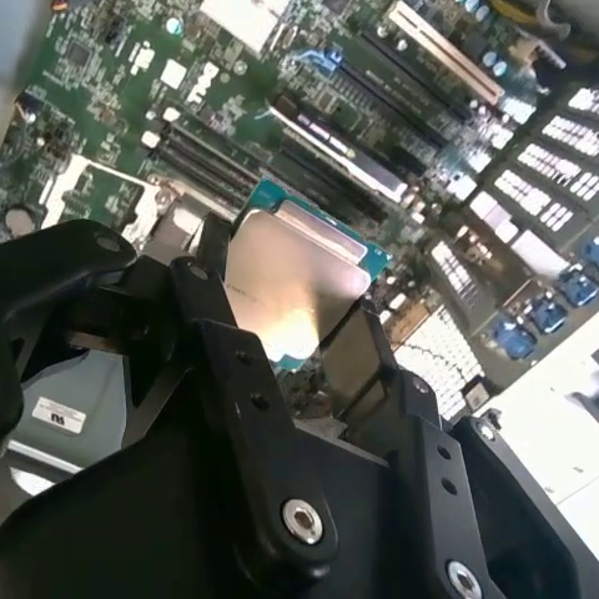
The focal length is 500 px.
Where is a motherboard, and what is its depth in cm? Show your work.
Location: (374, 106)
Edge pixels: (8, 135), (512, 135)
Size in pixels = 512 - 8 = 504 px
Real size: about 33.4 cm
Distance = focal length * real size / size in pixels = 500 * 33.4 / 504 = 33.1 cm
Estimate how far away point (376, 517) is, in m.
0.077
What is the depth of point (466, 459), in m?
0.107
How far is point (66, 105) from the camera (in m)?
0.316
